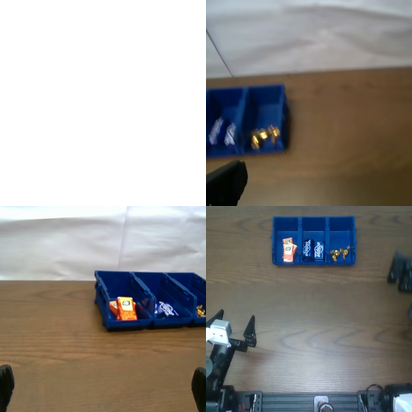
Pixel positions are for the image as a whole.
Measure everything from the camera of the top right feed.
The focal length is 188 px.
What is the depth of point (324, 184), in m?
0.421
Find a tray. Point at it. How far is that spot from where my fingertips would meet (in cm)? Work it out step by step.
Where the fingertips would meet: at (336, 162), depth ~ 9.9 cm
Tray: at (221, 154), depth ~ 43.3 cm
Ahead = object depth - fingertip depth = 43.3 - 9.9 = 33.4 cm
Right of the fingertips ~ -26.5 cm
Down from the fingertips ~ 8.4 cm
Straight-line distance = sqrt(ahead**2 + right**2 + down**2) = sqrt(33.4**2 + (-26.5)**2 + 8.4**2) = 43.5 cm
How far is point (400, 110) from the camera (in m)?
0.551
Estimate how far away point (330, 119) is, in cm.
52.7
